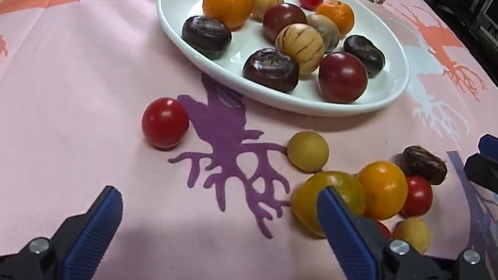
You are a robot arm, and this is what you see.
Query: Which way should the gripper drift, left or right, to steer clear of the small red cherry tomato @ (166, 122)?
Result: Right
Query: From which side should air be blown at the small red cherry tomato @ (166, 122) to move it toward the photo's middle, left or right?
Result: Left
